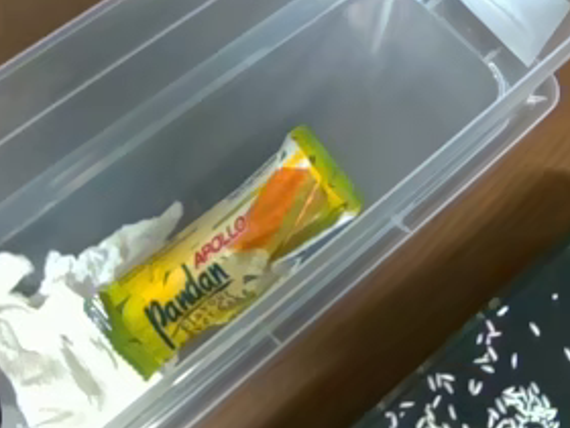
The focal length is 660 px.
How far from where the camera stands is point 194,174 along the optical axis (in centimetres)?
34.3

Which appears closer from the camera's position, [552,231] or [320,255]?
[320,255]

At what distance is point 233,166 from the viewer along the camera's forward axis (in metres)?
0.345

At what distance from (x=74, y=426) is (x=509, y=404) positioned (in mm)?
191

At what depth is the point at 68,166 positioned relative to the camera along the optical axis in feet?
1.081

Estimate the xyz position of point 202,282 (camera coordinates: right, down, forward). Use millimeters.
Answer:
(-37, 30, 304)

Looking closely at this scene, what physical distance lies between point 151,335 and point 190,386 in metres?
0.028

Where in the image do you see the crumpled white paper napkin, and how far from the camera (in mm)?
[41, 327], 283 mm

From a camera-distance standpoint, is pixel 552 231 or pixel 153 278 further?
pixel 552 231

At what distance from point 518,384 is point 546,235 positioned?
0.078 meters

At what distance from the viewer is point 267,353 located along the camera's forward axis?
0.313 m

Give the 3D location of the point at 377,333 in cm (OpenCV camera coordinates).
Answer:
(4.5, 5.7, 31.9)

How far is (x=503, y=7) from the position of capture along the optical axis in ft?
1.090

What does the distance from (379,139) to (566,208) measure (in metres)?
0.105

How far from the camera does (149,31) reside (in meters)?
0.281

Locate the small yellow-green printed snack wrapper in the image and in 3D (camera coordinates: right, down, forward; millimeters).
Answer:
(235, 268), at (-23, 25, 310)

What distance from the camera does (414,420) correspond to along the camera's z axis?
302 millimetres

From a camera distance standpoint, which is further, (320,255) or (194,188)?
(194,188)

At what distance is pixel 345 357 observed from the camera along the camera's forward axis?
314 mm
